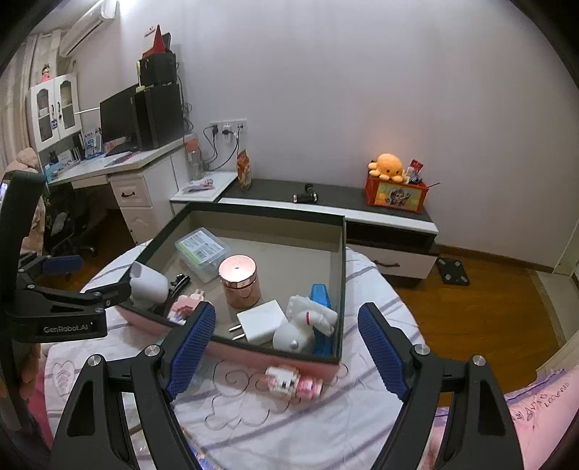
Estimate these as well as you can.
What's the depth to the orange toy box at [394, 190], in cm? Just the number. 103.3
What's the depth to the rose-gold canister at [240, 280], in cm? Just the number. 24.0
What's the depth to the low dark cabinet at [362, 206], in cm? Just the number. 110.3
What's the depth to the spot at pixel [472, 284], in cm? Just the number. 114.4
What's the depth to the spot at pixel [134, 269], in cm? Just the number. 25.0
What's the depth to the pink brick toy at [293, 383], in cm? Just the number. 16.9
